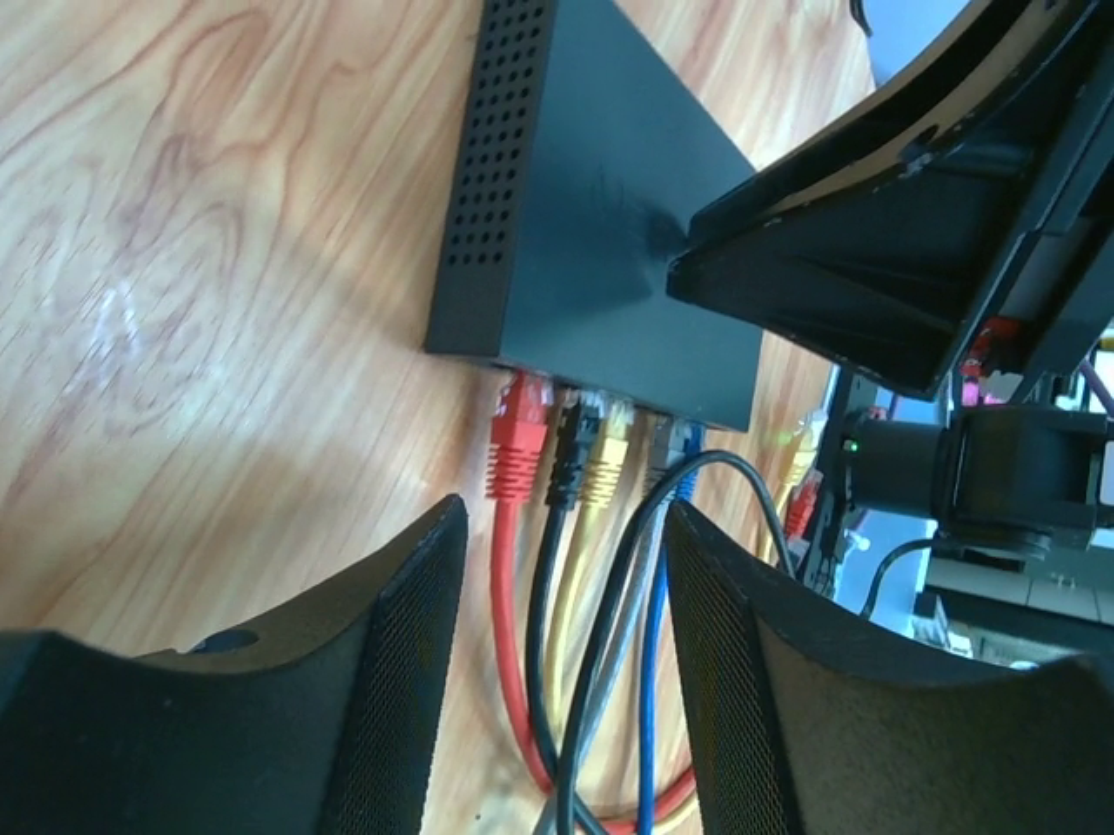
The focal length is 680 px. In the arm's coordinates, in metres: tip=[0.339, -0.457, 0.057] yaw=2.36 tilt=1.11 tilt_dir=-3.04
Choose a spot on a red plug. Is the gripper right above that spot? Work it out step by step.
Red plug: at (519, 418)
Where the gripper would land: (430, 489)
Gap right in the image ≈ 0.017 m
Gap up in the image ≈ 0.018 m
Image right, in the arm's axes = (cos(yaw), sin(yaw)) = (cos(2.36), sin(2.36)) = (-0.710, 0.704)
Image up, in the arm's axes = (-sin(yaw), cos(yaw)) = (-0.704, -0.710)
Move = gap right × image right + gap up × image up = 0.017 × (-0.710, 0.704) + 0.018 × (-0.704, -0.710) = (-0.025, -0.001) m
Goal = tip + move = (0.339, -0.457) + (-0.025, -0.001) = (0.314, -0.458) m
Length of the move = √((-0.025)² + (-0.001)²) = 0.025 m
Lined up (within 0.02 m)? 0.025 ≥ 0.02, so no
